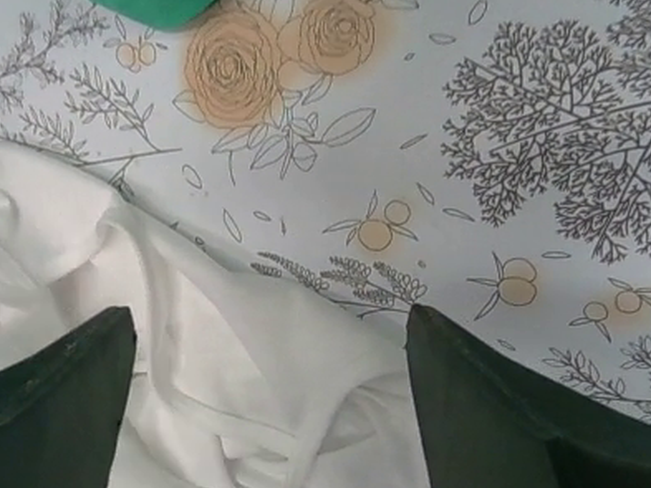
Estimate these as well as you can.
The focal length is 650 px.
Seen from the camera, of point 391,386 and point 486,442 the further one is point 391,386.
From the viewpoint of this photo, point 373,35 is 205 mm away.
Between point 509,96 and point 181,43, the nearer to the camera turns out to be point 509,96.
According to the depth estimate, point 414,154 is 207 mm from the camera.
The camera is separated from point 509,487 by 87 mm.
